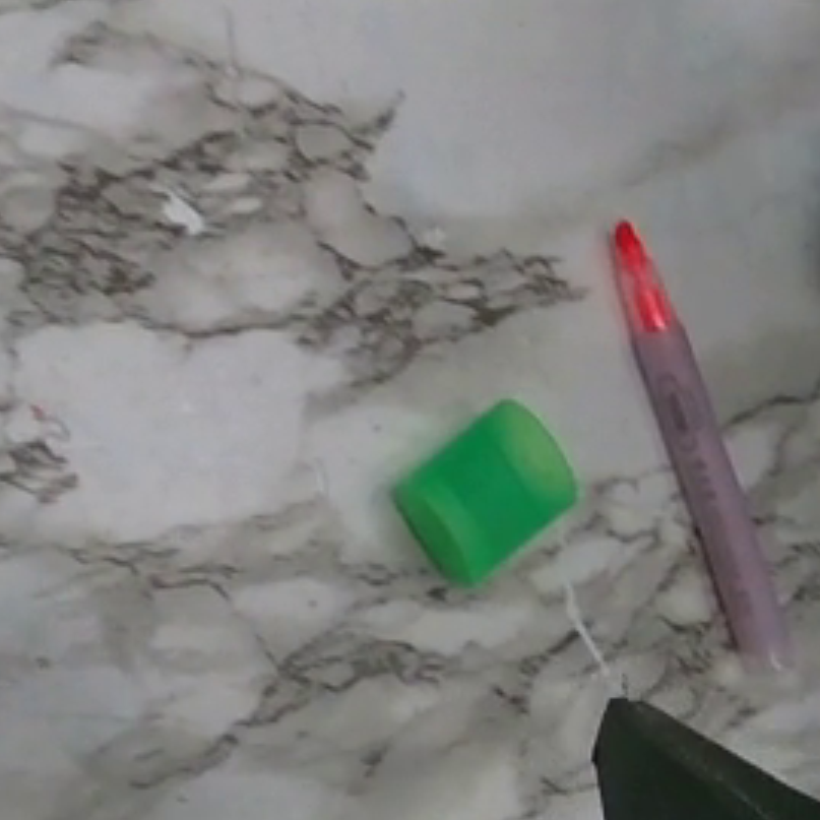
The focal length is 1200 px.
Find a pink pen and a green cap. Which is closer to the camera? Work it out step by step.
Pink pen: pixel (663, 349), depth ≈ 26.3 cm
Green cap: pixel (486, 495), depth ≈ 23.6 cm
Comparison: 23.6 < 26.3
Closer to the camera: green cap
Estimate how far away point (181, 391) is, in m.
0.229
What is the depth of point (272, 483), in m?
0.234
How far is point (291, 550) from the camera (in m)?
0.234
